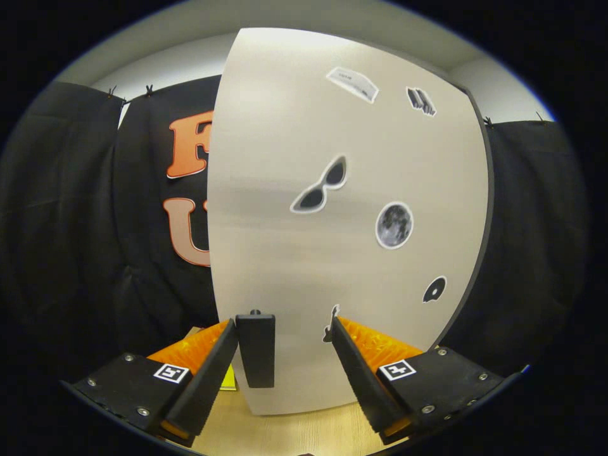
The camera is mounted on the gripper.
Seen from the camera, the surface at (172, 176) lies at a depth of 59.7 cm.
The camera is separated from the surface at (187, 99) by 57.0 cm.
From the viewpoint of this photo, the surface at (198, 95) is 57.1 cm away.
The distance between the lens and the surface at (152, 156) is 59.3 cm.
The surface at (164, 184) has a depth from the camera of 60.3 cm.
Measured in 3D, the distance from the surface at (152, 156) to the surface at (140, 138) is 14.5 cm.
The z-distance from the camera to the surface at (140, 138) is 58.0 cm.
